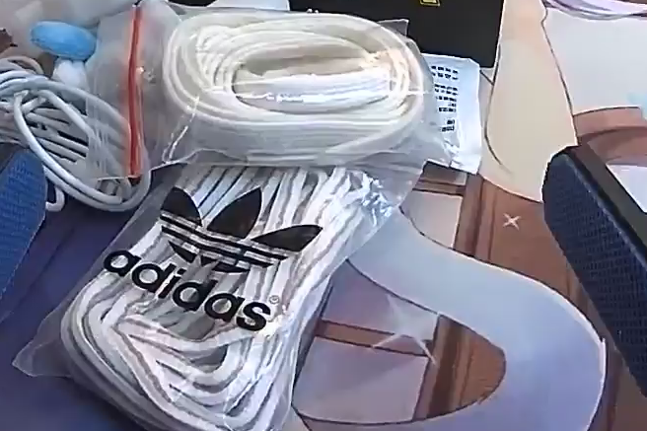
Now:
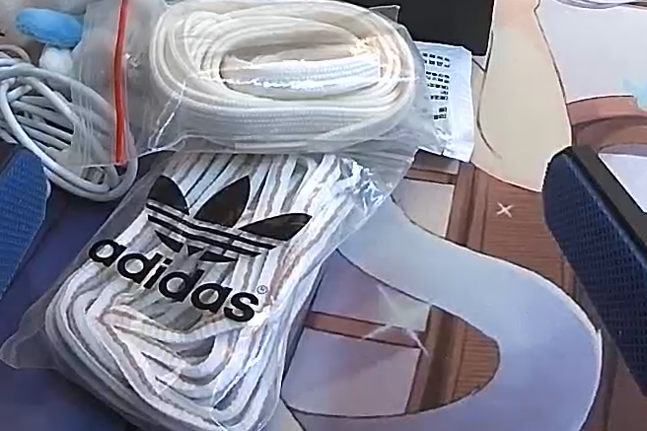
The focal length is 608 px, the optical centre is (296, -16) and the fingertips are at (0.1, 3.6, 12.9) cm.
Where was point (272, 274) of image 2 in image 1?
[284, 284]
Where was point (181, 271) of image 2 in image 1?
[195, 281]
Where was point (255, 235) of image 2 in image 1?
[267, 246]
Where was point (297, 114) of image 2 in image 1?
[308, 128]
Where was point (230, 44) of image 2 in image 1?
[242, 59]
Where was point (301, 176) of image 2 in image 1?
[312, 188]
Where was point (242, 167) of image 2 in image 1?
[254, 179]
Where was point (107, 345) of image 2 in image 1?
[123, 354]
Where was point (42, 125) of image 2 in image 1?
[56, 137]
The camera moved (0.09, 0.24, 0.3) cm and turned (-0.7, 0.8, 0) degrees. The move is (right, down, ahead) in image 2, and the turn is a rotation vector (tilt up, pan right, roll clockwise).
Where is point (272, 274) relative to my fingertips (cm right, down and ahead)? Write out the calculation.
In image 1: (284, 284)
Lens distortion: too large to triangulate
Depth ≈ 13.1 cm
Right of the camera ≈ -0.5 cm
Down from the camera ≈ 6.8 cm
From the fingertips = (right, down, depth) − fingertips = (-0.5, 6.8, 13.1) − (0.1, 3.6, 12.9) = (-0.6, 3.2, 0.2) cm
Would closing now pinch that exact spot? no
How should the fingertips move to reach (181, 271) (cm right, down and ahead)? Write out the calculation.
In image 1: (195, 281)
Lens distortion: too large to triangulate
Depth ≈ 13.1 cm
Right of the camera ≈ -2.7 cm
Down from the camera ≈ 6.8 cm
From the fingertips = (right, down, depth) − fingertips = (-2.7, 6.8, 13.1) − (0.1, 3.6, 12.9) = (-2.8, 3.2, 0.2) cm
Would closing now pinch that exact spot? no
